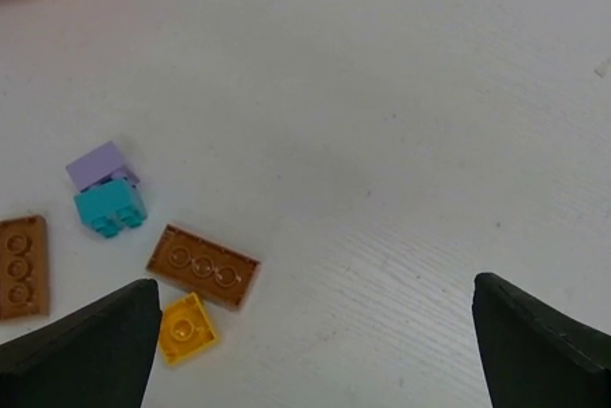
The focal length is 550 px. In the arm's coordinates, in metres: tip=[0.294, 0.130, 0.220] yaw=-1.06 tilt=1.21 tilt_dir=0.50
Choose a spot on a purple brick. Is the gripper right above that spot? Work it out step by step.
Purple brick: pixel (102, 165)
Spot straight below the gripper: (319, 356)
Offset right in the image ≈ -0.133 m
Offset up in the image ≈ 0.111 m
Image right, in the arm's axes = (cos(yaw), sin(yaw)) = (cos(-1.06), sin(-1.06)) = (0.489, -0.872)
Image up, in the arm's axes = (-sin(yaw), cos(yaw)) = (0.872, 0.489)
Move = offset right * image right + offset up * image up = -0.133 * (0.489, -0.872) + 0.111 * (0.872, 0.489) = (0.032, 0.170) m
Target = tip + move = (0.294, 0.130) + (0.032, 0.170) = (0.326, 0.300) m
Distance to move = sqrt(0.032^2 + 0.170^2) = 0.173 m
Lined up (within 0.02 m)? 0.173 >= 0.02, so no
